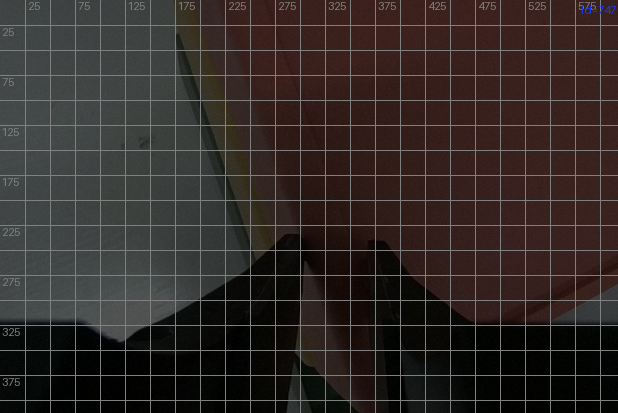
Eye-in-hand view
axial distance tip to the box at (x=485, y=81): 6.0 centimeters.
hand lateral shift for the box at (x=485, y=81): Right: 5.4 centimeters.
